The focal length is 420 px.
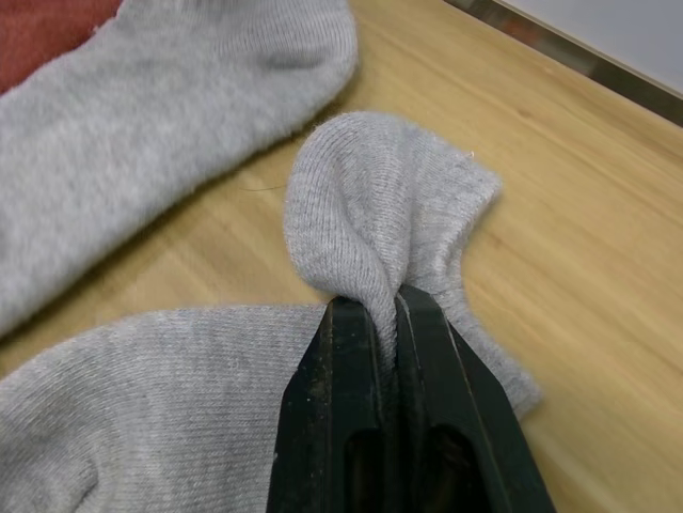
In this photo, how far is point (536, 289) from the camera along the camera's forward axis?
12.1 cm

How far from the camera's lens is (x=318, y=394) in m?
0.065

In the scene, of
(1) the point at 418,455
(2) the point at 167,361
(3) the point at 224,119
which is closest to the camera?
(1) the point at 418,455

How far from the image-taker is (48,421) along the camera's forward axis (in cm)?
8.3

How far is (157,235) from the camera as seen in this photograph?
0.123 m

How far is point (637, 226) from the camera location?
0.423 ft

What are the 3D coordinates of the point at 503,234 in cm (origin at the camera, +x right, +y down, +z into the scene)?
(4.9, -0.6, 12.8)

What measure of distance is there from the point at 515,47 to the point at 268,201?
11.7cm

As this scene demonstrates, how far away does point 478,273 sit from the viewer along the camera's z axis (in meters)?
0.122

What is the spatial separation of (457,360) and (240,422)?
0.149ft

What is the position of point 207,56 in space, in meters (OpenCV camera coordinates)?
(-0.045, -0.066, 0.139)

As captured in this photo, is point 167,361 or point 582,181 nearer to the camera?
point 167,361

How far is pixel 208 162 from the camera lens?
0.123 metres

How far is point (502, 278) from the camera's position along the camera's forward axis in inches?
4.80

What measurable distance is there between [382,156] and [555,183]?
6.5 centimetres

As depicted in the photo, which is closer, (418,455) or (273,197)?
(418,455)

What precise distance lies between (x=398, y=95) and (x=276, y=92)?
4.6 centimetres

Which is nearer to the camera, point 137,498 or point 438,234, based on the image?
point 137,498

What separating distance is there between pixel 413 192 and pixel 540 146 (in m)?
0.063

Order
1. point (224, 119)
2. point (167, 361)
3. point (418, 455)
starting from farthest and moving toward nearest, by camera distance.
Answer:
point (224, 119), point (167, 361), point (418, 455)

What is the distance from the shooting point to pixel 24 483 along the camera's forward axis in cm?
8.3

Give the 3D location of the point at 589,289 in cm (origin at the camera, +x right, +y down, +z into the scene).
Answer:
(7.2, 1.0, 12.1)

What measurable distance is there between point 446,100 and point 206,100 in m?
0.084
